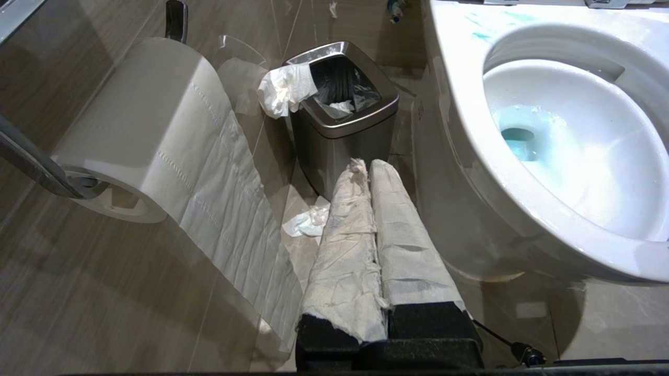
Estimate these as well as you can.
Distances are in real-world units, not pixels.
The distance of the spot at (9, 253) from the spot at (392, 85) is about 0.601 m.
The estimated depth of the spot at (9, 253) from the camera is 0.198 m.
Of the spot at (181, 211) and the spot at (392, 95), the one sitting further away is the spot at (392, 95).
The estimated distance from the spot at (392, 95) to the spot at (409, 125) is 0.409 m.
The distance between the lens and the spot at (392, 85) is 0.658 m.
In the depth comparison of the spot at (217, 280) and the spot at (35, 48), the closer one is the spot at (35, 48).
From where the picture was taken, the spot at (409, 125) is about 1.037 m away.
